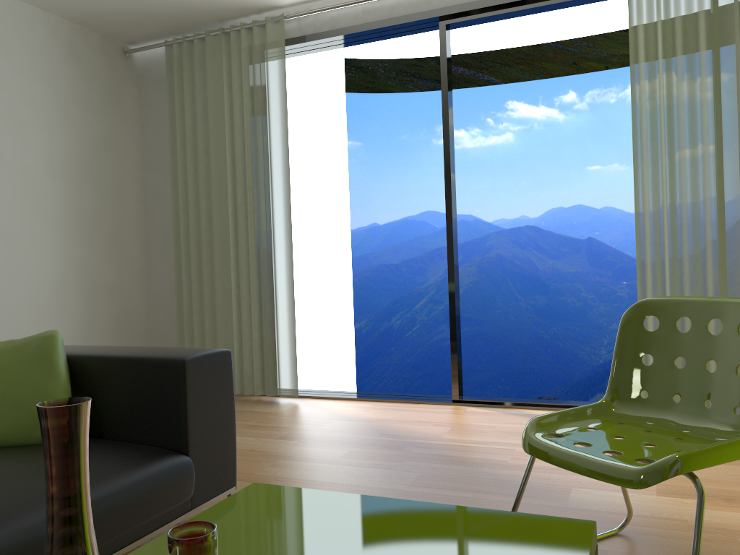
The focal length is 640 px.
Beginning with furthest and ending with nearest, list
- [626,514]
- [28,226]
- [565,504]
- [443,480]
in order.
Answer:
[28,226]
[443,480]
[565,504]
[626,514]

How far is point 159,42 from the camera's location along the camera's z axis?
4827mm

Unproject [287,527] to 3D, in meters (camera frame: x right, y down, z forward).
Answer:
(-0.17, 0.51, 1.30)

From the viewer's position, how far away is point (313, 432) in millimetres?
3463

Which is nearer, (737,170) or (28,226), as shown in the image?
(737,170)

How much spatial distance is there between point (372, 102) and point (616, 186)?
3928 millimetres

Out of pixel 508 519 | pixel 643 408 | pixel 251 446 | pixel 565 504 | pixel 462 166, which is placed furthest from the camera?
pixel 462 166

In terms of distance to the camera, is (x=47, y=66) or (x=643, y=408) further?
(x=47, y=66)

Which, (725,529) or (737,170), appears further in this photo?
(737,170)

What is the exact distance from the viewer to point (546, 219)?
9.78 meters

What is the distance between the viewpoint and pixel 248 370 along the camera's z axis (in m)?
4.47

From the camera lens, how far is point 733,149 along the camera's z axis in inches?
129

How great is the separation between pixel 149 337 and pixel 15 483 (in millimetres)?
3495

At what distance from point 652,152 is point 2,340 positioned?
3.87 meters

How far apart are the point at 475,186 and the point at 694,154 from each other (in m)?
6.77

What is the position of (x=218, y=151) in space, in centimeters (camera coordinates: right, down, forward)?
(-107, -89, 452)

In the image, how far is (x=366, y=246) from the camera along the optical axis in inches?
401

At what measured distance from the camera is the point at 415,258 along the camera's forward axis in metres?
10.2

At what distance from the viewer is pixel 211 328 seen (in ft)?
15.1

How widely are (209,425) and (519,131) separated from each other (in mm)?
8774

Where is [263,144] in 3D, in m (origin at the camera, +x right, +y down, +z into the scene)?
(-0.73, -0.91, 4.38)

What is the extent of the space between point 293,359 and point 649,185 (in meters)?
2.44

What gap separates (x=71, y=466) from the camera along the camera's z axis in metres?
0.61
